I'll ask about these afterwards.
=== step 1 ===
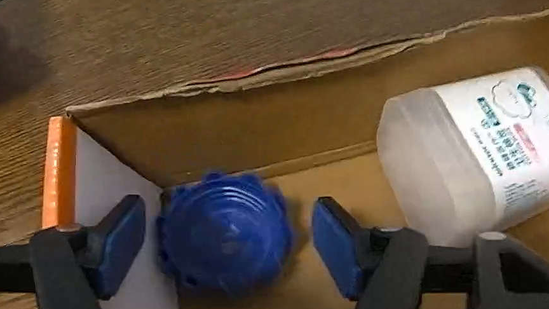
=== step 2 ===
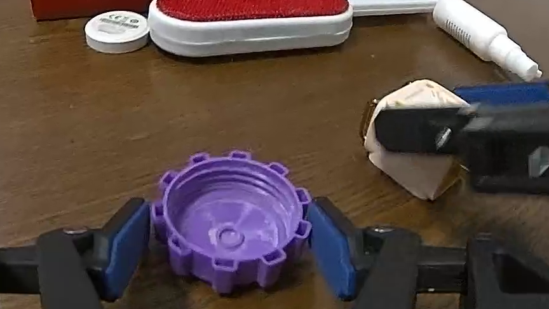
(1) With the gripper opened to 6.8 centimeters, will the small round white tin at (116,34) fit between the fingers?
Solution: yes
